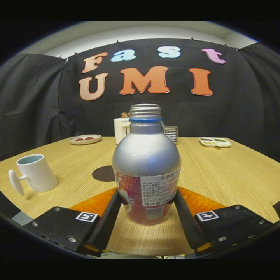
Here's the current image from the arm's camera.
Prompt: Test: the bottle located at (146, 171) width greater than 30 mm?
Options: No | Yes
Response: Yes

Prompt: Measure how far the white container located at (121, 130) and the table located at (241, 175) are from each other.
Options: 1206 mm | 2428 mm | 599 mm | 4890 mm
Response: 599 mm

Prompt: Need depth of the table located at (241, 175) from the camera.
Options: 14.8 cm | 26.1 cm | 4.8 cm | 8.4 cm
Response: 26.1 cm

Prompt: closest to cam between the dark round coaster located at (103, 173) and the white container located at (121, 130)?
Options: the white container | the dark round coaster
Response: the dark round coaster

